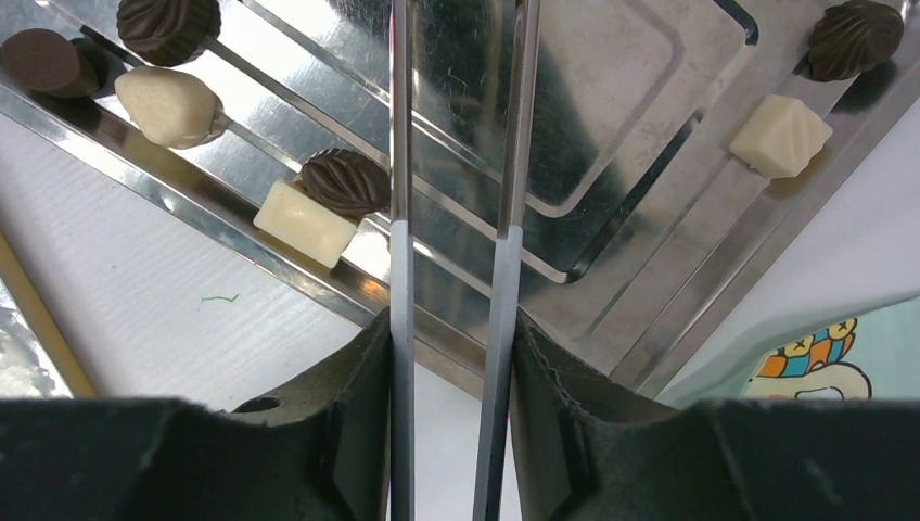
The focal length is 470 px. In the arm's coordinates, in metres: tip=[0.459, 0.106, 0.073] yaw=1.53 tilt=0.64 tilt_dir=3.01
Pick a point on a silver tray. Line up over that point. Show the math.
Silver tray: pixel (660, 227)
Spot straight below the gripper: (444, 266)
Error right in the picture ≈ 0.095 m
Error up in the picture ≈ 0.016 m
Picture right, in the arm's axes = (cos(yaw), sin(yaw)) = (cos(1.53), sin(1.53)) = (0.041, 0.999)
Picture up, in the arm's axes = (-sin(yaw), cos(yaw)) = (-0.999, 0.041)
Move = error right * picture right + error up * picture up = 0.095 * (0.041, 0.999) + 0.016 * (-0.999, 0.041) = (-0.012, 0.096) m
Goal = tip + move = (0.459, 0.106) + (-0.012, 0.096) = (0.447, 0.202) m
Length of the move = sqrt((-0.012)^2 + 0.096^2) = 0.097 m
Lined up already (within 0.02 m)? 0.097 >= 0.02, so no
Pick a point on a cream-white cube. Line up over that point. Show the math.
Cream-white cube: pixel (783, 135)
Spot straight below the gripper: (444, 266)
Error right in the picture ≈ 0.134 m
Error up in the picture ≈ 0.056 m
Picture right, in the arm's axes = (cos(yaw), sin(yaw)) = (cos(1.53), sin(1.53)) = (0.041, 0.999)
Picture up, in the arm's axes = (-sin(yaw), cos(yaw)) = (-0.999, 0.041)
Move = error right * picture right + error up * picture up = 0.134 * (0.041, 0.999) + 0.056 * (-0.999, 0.041) = (-0.050, 0.136) m
Goal = tip + move = (0.459, 0.106) + (-0.050, 0.136) = (0.409, 0.242) m
Length of the move = sqrt((-0.050)^2 + 0.136^2) = 0.145 m
Lined up already (within 0.02 m)? 0.145 >= 0.02, so no
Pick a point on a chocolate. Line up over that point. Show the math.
Chocolate: pixel (343, 179)
Spot straight below the gripper: (444, 266)
Error right in the picture ≈ -0.040 m
Error up in the picture ≈ 0.038 m
Picture right, in the arm's axes = (cos(yaw), sin(yaw)) = (cos(1.53), sin(1.53)) = (0.041, 0.999)
Picture up, in the arm's axes = (-sin(yaw), cos(yaw)) = (-0.999, 0.041)
Move = error right * picture right + error up * picture up = -0.040 * (0.041, 0.999) + 0.038 * (-0.999, 0.041) = (-0.040, -0.038) m
Goal = tip + move = (0.459, 0.106) + (-0.040, -0.038) = (0.419, 0.068) m
Length of the move = sqrt((-0.040)^2 + (-0.038)^2) = 0.055 m
Lined up already (within 0.02 m)? 0.055 >= 0.02, so no
